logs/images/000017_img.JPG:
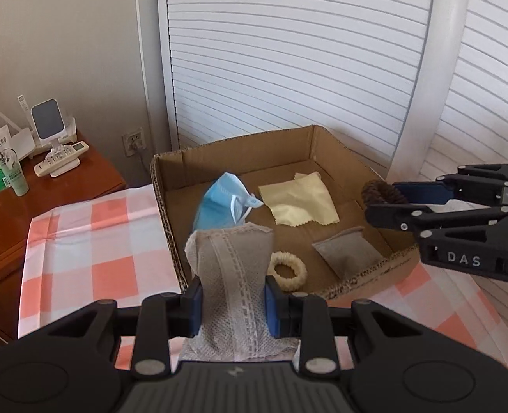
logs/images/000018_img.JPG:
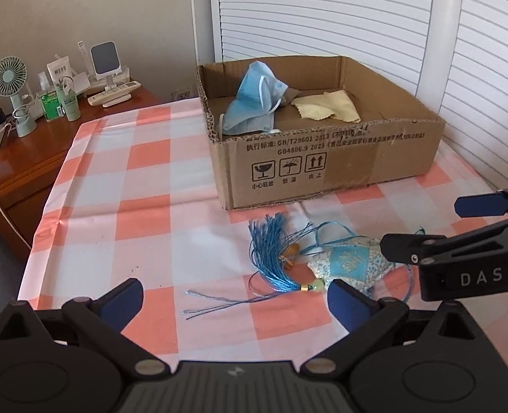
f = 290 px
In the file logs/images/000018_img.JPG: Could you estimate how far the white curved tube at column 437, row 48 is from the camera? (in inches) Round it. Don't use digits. Fourteen inches.
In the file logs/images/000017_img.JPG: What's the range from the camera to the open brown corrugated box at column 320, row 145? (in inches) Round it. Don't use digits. Seventeen inches.
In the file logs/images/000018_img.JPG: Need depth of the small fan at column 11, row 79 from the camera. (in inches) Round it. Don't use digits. Eighteen inches.
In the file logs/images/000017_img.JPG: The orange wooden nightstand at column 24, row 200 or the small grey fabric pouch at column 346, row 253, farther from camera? The orange wooden nightstand.
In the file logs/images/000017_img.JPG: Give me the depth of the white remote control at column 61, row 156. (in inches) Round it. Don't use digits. Twenty-one inches.
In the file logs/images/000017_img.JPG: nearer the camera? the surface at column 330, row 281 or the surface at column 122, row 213 The surface at column 330, row 281.
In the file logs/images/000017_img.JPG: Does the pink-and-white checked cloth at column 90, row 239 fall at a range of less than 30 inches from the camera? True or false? True.
